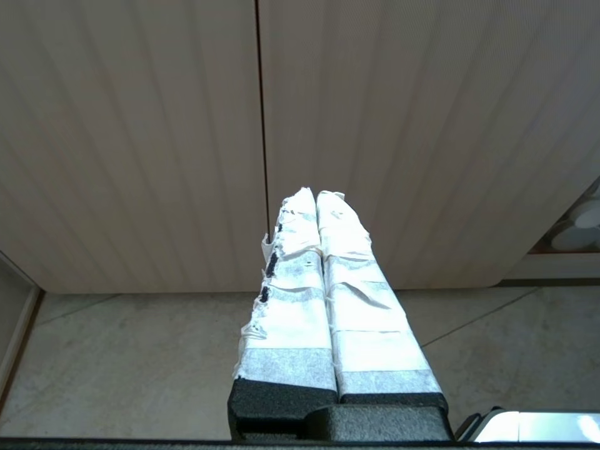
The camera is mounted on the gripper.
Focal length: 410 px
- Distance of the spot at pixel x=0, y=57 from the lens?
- 339 millimetres
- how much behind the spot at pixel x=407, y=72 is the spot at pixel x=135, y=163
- 76 millimetres
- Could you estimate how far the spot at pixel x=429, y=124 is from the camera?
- 432 millimetres
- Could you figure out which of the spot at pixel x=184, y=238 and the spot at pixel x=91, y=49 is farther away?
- The spot at pixel x=184, y=238
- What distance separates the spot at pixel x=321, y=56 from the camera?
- 359 millimetres
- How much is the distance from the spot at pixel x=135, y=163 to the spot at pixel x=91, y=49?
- 142 millimetres
